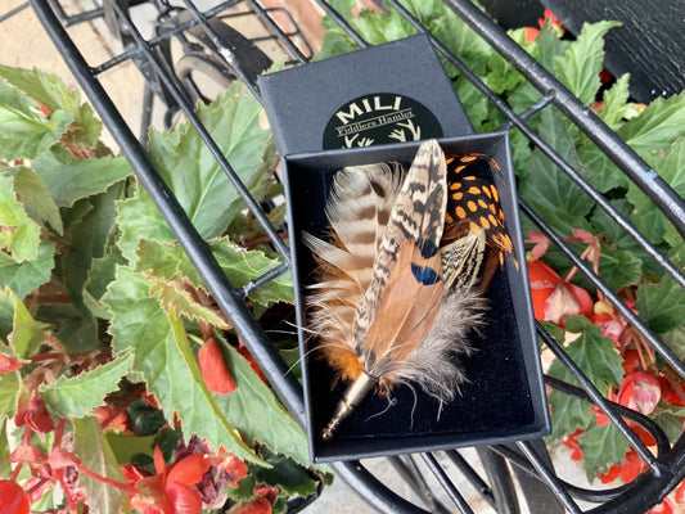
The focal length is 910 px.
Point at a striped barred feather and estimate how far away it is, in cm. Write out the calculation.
Pixel: (350, 256)
Endpoints: (332, 366), (368, 166)
Size in pixels = sqrt((368 - 332)^2 + (366 - 166)^2) = 203 px
Real size ≈ 7.3 cm
Depth = focal length * real size / size in pixels = 910 * 7.3 / 203 = 32.7 cm
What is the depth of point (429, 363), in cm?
32.1
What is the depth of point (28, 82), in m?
0.465
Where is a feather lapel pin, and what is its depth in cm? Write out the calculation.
Pixel: (402, 274)
Endpoints: (330, 438), (438, 145)
Size in pixels = sqrt((438 - 330)^2 + (438 - 145)^2) = 312 px
Real size ≈ 11.0 cm
Depth = focal length * real size / size in pixels = 910 * 11.0 / 312 = 32.1 cm
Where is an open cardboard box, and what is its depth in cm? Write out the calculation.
Pixel: (487, 369)
Endpoints: (356, 150), (464, 443)
Size in pixels = sqrt((464 - 356)^2 + (443 - 150)^2) = 312 px
Real size ≈ 11.0 cm
Depth = focal length * real size / size in pixels = 910 * 11.0 / 312 = 32.1 cm
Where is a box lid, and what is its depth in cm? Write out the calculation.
Pixel: (363, 99)
Endpoints: (267, 109), (453, 89)
Size in pixels = sqrt((453 - 267)^2 + (109 - 89)^2) = 187 px
Real size ≈ 7.9 cm
Depth = focal length * real size / size in pixels = 910 * 7.9 / 187 = 38.4 cm
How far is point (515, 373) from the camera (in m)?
0.323
